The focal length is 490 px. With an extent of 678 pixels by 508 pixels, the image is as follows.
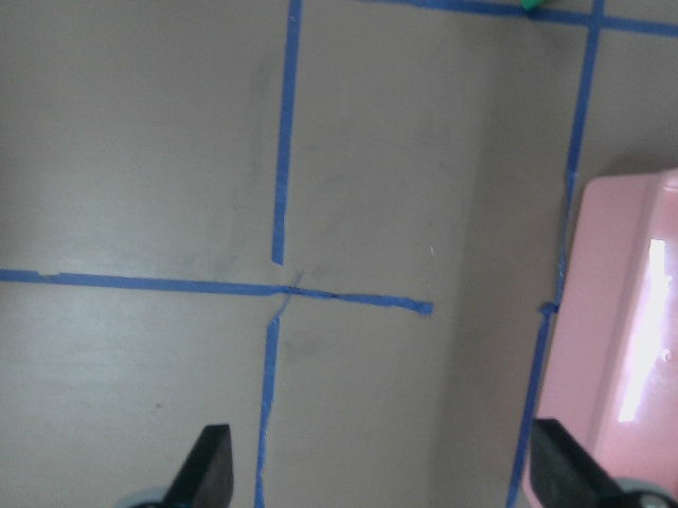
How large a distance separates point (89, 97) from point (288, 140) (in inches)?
5.98

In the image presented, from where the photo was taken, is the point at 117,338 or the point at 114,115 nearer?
the point at 114,115

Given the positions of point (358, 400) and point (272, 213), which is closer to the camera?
point (272, 213)

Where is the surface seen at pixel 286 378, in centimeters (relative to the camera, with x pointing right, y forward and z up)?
(-4.6, 42.5, -10.6)

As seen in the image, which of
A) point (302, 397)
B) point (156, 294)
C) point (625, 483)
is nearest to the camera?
point (156, 294)

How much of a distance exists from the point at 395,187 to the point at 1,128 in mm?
305

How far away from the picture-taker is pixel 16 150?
0.37 m

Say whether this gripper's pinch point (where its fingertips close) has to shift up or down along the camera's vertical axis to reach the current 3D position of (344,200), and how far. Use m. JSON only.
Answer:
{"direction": "up", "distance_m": 0.103}

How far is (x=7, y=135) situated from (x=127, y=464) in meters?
0.29

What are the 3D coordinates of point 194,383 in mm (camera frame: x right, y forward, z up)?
(-124, 419, -109)

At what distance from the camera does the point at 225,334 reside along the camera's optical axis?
413mm

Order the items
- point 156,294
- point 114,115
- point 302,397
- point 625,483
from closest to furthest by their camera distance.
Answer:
point 114,115 < point 156,294 < point 302,397 < point 625,483

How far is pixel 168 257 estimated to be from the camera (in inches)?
15.63

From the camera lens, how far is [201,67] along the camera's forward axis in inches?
14.59

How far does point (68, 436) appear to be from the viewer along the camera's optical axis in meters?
0.42

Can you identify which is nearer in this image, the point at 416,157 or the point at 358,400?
the point at 416,157

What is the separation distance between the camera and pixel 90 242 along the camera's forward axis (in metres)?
0.39

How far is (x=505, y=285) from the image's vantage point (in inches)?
16.63

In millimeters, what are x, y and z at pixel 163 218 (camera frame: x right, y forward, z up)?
(-140, 391, 30)

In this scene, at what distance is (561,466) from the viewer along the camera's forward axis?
0.407 feet

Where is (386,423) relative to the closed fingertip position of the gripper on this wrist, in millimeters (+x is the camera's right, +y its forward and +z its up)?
(29, 279, -93)

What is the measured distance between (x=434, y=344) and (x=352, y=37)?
260 millimetres

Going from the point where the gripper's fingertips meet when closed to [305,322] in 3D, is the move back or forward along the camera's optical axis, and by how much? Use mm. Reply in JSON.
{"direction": "forward", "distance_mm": 255}

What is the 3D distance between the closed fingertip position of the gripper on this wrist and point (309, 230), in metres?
0.26

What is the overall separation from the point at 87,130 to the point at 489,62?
1.033 feet

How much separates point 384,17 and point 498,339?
282mm

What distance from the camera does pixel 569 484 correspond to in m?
0.12
